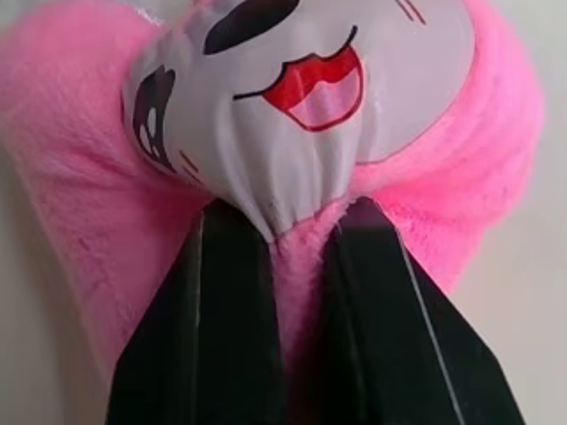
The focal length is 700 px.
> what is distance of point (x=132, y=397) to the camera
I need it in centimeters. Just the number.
6.3
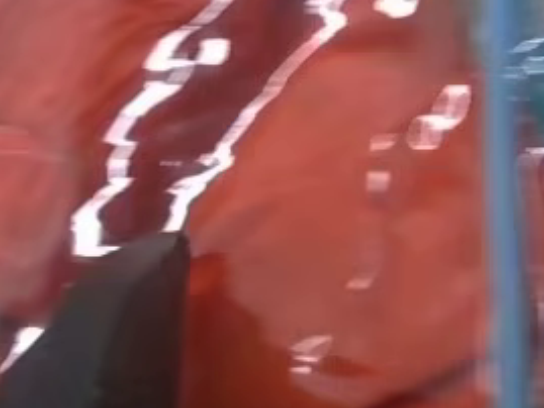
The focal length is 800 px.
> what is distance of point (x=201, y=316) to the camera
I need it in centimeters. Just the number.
10.2
